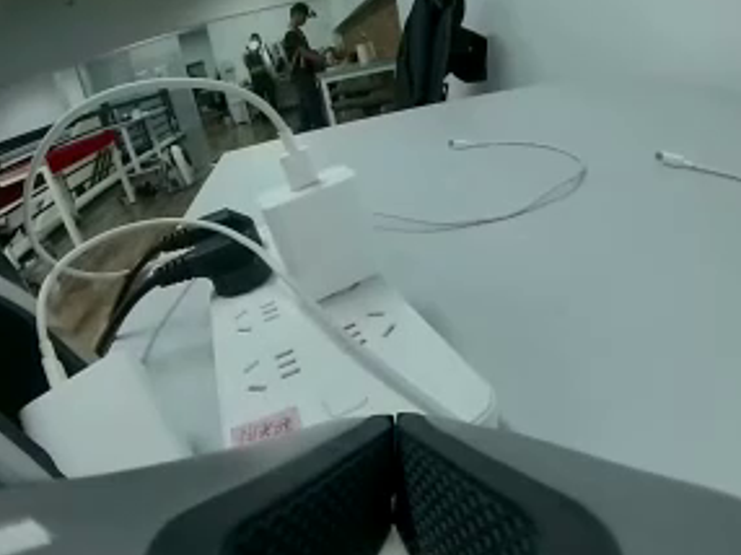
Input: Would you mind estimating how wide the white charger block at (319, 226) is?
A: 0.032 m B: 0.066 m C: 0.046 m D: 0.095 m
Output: C
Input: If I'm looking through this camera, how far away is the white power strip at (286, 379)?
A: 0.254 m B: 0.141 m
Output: B
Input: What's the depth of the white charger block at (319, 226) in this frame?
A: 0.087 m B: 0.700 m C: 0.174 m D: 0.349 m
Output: C
